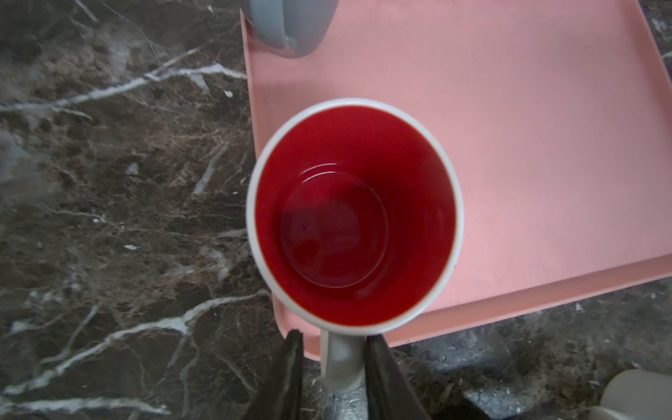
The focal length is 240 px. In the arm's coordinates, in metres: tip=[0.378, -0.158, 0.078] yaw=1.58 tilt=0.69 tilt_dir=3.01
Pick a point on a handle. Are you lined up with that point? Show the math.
Handle: pixel (341, 349)
Spot straight below the gripper: (331, 345)
Gap right in the image ≈ 0.004 m
Gap up in the image ≈ 0.000 m
Image right, in the arm's axes = (cos(yaw), sin(yaw)) = (cos(1.58), sin(1.58)) = (-0.009, 1.000)
Image up, in the arm's axes = (-sin(yaw), cos(yaw)) = (-1.000, -0.009)
Move = gap right × image right + gap up × image up = 0.004 × (-0.009, 1.000) + 0.000 × (-1.000, -0.009) = (0.000, 0.004) m
Goal = tip + move = (0.378, -0.158) + (0.000, 0.004) = (0.378, -0.154) m
Length of the move = √(0.000² + 0.004²) = 0.004 m
Lined up (within 0.02 m)? 0.004 < 0.02, so yes
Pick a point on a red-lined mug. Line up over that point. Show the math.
Red-lined mug: pixel (355, 209)
Spot straight below the gripper: (331, 345)
Gap right in the image ≈ 0.026 m
Gap up in the image ≈ 0.067 m
Image right, in the arm's axes = (cos(yaw), sin(yaw)) = (cos(1.58), sin(1.58)) = (-0.009, 1.000)
Image up, in the arm's axes = (-sin(yaw), cos(yaw)) = (-1.000, -0.009)
Move = gap right × image right + gap up × image up = 0.026 × (-0.009, 1.000) + 0.067 × (-1.000, -0.009) = (-0.067, 0.025) m
Goal = tip + move = (0.378, -0.158) + (-0.067, 0.025) = (0.311, -0.133) m
Length of the move = √((-0.067)² + 0.025²) = 0.072 m
Lined up before the move (within 0.02 m)? 0.072 ≥ 0.02, so no
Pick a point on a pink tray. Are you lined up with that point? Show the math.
Pink tray: pixel (535, 85)
Spot straight below the gripper: (331, 345)
Gap right in the image ≈ 0.195 m
Gap up in the image ≈ 0.176 m
Image right, in the arm's axes = (cos(yaw), sin(yaw)) = (cos(1.58), sin(1.58)) = (-0.009, 1.000)
Image up, in the arm's axes = (-sin(yaw), cos(yaw)) = (-1.000, -0.009)
Move = gap right × image right + gap up × image up = 0.195 × (-0.009, 1.000) + 0.176 × (-1.000, -0.009) = (-0.178, 0.193) m
Goal = tip + move = (0.378, -0.158) + (-0.178, 0.193) = (0.200, 0.035) m
Length of the move = √((-0.178)² + 0.193²) = 0.263 m
Lined up (within 0.02 m)? 0.263 ≥ 0.02, so no
